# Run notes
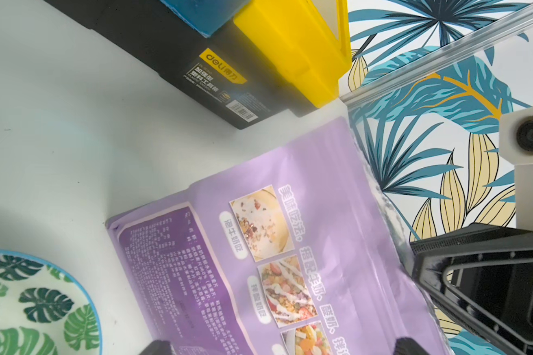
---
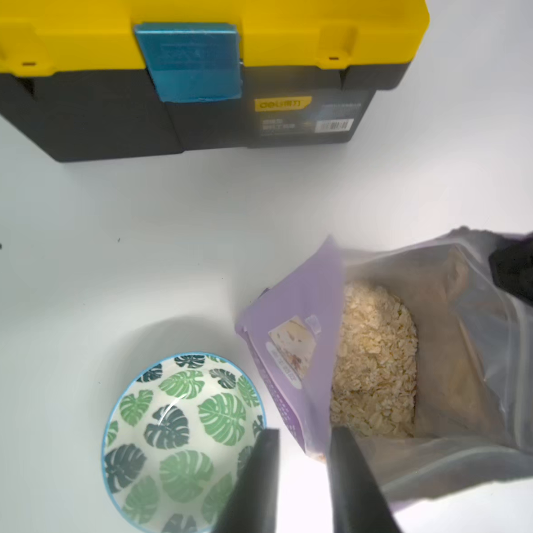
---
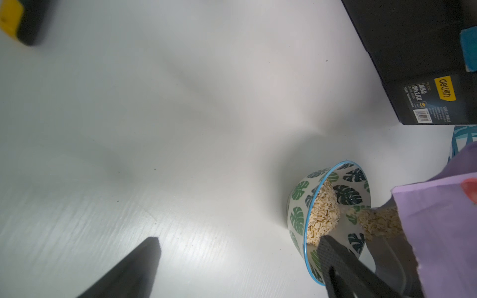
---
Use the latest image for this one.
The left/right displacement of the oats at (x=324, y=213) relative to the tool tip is 4.4 inches right.
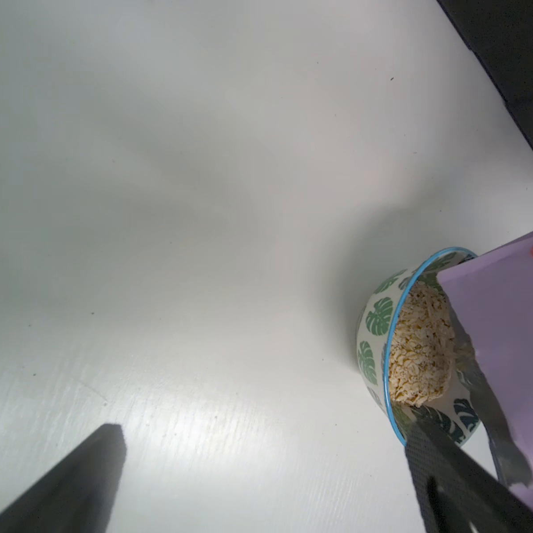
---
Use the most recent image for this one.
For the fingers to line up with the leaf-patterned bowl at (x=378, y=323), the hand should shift 2.5 inches right.
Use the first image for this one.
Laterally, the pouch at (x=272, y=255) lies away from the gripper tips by 0.2 inches left.
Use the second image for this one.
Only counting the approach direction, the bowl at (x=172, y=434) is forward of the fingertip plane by 4.6 inches.
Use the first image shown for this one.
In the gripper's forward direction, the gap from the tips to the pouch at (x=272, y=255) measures 2.7 inches.
